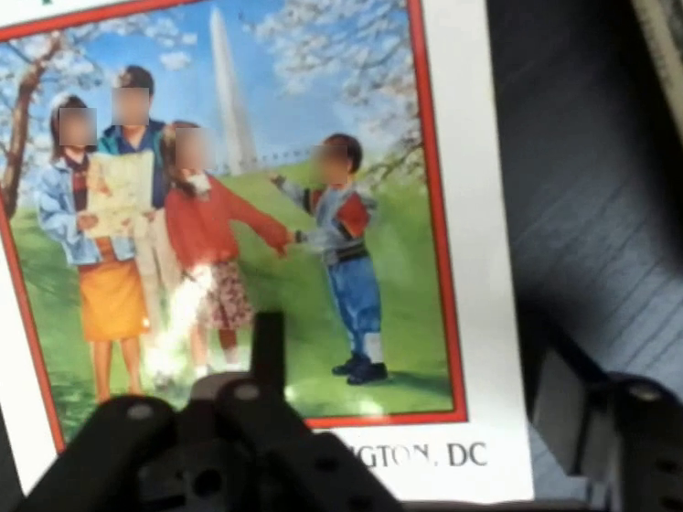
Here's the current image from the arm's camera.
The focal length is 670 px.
I'd like to know the distance between the surface at [269, 402] and the surface at [457, 387]. Roughly is fine. Reply in plain English.
Looks like 3 inches.

I'd like to know the distance between the white-bordered book at [252, 229] and the surface at [428, 291]. Roughly is fine. Reply in plain English.
Looks like 2 inches.

I'd like to know the distance between the surface at [74, 41] and the surface at [176, 390]. Roughly is fine. Reply in plain English.
Looks like 4 inches.

I'd like to know the distance between the surface at [682, 494] and the surface at [324, 97]. Roughly is fine. Reply in plain English.
Looks like 4 inches.

I'd like the distance from the camera to the white-bordered book at [252, 229]. Roughly is fine. Reply in plain English.
About 7 inches.

The surface at [74, 41] — depth? Roughly is fine. Reply in plain English.
6 inches, roughly.

Which one is closer up, the surface at [682, 494] or the surface at [176, 390]? Reply in plain English.
The surface at [682, 494] is in front.

